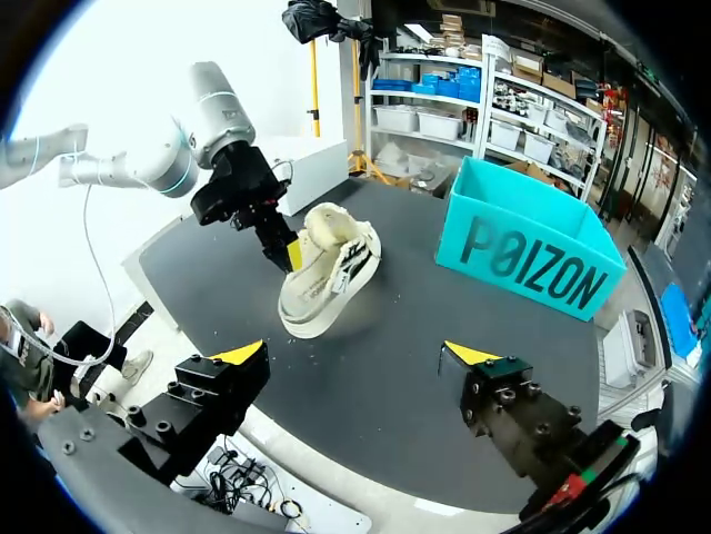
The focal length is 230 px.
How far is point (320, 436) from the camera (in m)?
0.229
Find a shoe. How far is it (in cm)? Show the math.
Pixel: (322, 278)
Edge pixels: (300, 339), (352, 217)
Size in the image = √((352 − 300)² + (339 − 217)²) = 133 px
Physical size ≈ 20.0 cm
Distance = focal length × physical size / size in the image = 230 × 20.0 / 133 = 34.6 cm
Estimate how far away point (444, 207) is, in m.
0.620
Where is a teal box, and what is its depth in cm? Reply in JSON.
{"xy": [532, 261], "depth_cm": 32.6}
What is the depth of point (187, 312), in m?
0.366
